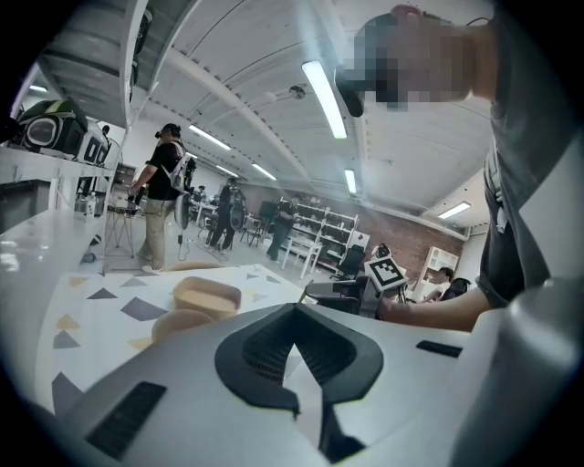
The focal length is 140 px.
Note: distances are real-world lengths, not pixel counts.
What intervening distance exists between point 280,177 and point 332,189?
2.113m

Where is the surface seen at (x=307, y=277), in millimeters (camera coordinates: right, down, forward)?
(391, 1023, 3134)

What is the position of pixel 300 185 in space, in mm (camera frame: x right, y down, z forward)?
(347, -1828, 4935)

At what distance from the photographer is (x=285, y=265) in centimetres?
343.3

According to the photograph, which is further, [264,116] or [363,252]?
[363,252]

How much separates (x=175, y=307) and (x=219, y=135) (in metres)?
4.599

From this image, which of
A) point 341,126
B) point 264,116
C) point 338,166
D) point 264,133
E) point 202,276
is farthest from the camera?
point 338,166

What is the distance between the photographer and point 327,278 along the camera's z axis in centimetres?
350.0

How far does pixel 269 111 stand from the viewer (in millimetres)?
2036

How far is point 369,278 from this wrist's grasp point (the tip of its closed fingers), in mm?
174

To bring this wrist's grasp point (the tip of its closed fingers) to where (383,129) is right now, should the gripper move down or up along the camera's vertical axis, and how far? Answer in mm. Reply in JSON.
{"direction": "up", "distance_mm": 1696}

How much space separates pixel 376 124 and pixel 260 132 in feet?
7.400

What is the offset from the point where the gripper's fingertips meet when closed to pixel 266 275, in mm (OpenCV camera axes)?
(-129, 148, 549)

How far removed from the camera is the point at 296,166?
386.4 cm

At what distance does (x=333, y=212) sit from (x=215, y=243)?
11.958 feet

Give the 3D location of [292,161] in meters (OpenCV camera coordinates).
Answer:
(0.031, -2.076, 3.639)

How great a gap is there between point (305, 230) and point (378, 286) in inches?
181.30

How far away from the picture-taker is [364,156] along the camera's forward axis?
2228 mm

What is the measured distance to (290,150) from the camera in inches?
130.97

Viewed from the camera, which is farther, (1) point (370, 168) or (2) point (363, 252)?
(2) point (363, 252)

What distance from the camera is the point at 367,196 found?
416.6cm

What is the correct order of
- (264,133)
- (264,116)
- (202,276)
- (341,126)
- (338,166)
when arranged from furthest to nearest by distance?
(338,166) → (264,133) → (264,116) → (341,126) → (202,276)

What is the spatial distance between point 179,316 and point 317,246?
2.983 m

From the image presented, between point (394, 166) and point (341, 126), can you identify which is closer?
point (341, 126)

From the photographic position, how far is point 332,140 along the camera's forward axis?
2424 mm

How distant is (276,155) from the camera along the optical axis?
3732 mm

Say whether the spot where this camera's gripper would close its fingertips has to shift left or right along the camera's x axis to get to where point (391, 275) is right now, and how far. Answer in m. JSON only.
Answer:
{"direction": "right", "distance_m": 0.175}
